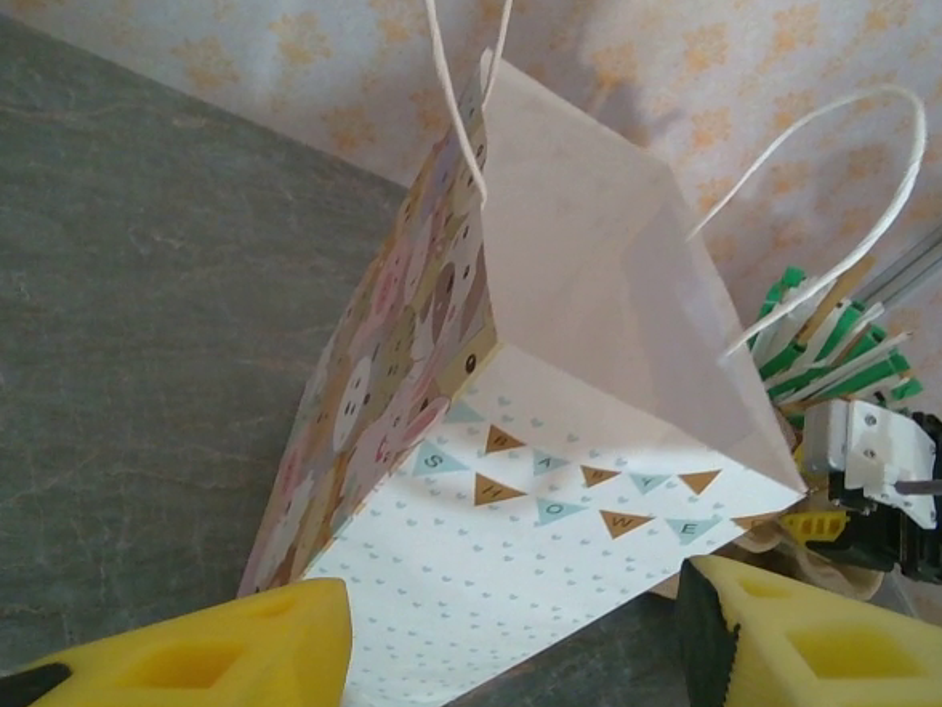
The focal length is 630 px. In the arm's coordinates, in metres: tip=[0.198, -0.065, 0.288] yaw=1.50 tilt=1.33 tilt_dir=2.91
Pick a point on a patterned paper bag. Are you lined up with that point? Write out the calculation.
Patterned paper bag: pixel (529, 388)
Spot straight below the gripper: below the picture
Offset right in the picture ~ 0.018 m
Offset up in the picture ~ 0.068 m
Picture right, in the arm's axes = (cos(yaw), sin(yaw)) = (cos(1.50), sin(1.50)) = (0.071, 0.997)
Picture up, in the arm's axes = (-sin(yaw), cos(yaw)) = (-0.997, 0.071)
Move = offset right * picture right + offset up * picture up = 0.018 * (0.071, 0.997) + 0.068 * (-0.997, 0.071) = (-0.067, 0.023) m
New position = tip + move = (0.198, -0.065) + (-0.067, 0.023) = (0.131, -0.042) m
Distance to move = sqrt((-0.067)**2 + 0.023**2) = 0.071 m
Lined up (within 0.02 m)? 0.071 >= 0.02, so no
